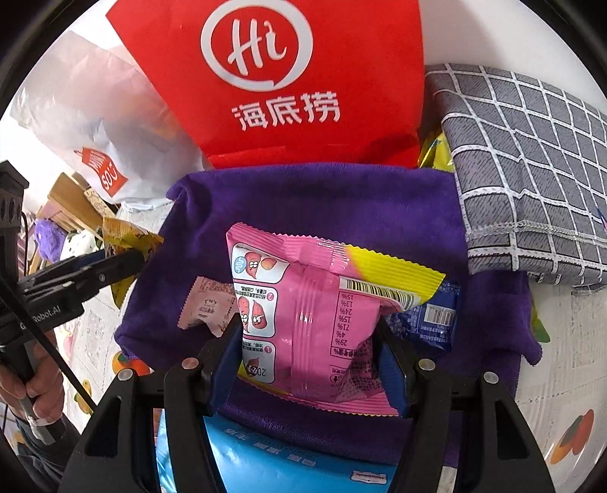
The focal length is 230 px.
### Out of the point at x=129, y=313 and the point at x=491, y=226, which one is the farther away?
The point at x=129, y=313.

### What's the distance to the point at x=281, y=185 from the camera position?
~22.1cm.

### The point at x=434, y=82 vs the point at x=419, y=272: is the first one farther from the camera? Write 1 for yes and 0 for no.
1

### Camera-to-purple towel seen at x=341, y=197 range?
~20.7cm.

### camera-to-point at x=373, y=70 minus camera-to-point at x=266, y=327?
~2.3cm.

